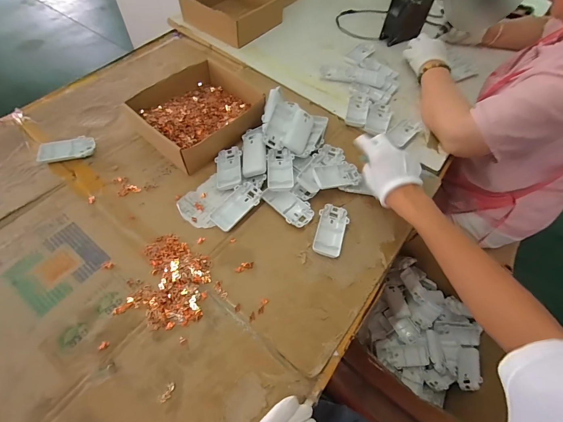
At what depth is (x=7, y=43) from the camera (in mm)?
1724

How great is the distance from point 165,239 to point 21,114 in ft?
1.400

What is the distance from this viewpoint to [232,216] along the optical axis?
50.5cm

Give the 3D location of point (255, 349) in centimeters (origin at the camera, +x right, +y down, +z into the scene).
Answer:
(-3.6, 19.1, 41.5)

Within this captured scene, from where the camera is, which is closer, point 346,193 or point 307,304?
point 307,304

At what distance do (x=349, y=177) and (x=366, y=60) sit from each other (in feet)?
1.177

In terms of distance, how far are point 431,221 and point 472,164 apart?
39.1 centimetres

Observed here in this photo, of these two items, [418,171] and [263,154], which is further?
[263,154]

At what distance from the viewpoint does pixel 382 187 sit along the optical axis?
479 millimetres

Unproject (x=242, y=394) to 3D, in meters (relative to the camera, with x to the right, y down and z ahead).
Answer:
(-0.051, 0.238, 0.389)

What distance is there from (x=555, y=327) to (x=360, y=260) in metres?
0.244

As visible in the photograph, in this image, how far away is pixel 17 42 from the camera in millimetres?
1749

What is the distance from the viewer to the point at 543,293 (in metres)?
1.478

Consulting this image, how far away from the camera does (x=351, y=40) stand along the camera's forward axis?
2.573ft

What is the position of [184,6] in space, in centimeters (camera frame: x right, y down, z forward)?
(-24.1, -50.8, 74.5)

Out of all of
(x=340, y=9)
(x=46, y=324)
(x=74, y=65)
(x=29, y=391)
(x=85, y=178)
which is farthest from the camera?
(x=74, y=65)

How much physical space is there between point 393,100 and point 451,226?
1.249 ft

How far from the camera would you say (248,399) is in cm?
38.7

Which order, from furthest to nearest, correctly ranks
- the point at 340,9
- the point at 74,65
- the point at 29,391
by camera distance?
the point at 74,65 > the point at 340,9 > the point at 29,391

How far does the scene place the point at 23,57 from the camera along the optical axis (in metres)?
1.802

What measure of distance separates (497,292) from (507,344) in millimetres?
61

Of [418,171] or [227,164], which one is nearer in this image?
[418,171]

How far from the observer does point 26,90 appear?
1867 millimetres
